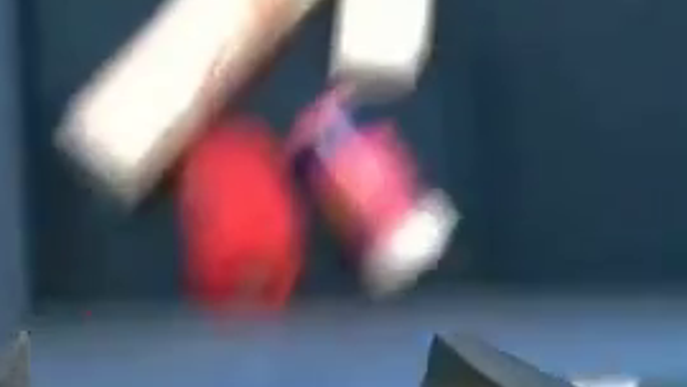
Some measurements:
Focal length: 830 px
Give me the range from the camera to pixel (413, 179). Roughly is fine. -> 16 inches.
depth check: pixel (474, 278) vs pixel (680, 120), which is farther -> Pixel (474, 278).
From the camera, how far is pixel (166, 16)? Roughly is fine. -> 13 inches.
Depth of pixel (375, 100) from the viewer? Roughly is fine. -> 16 inches.
how far away is pixel (92, 250) from the camera in this shot
Roughly is fine. -> 13 inches.
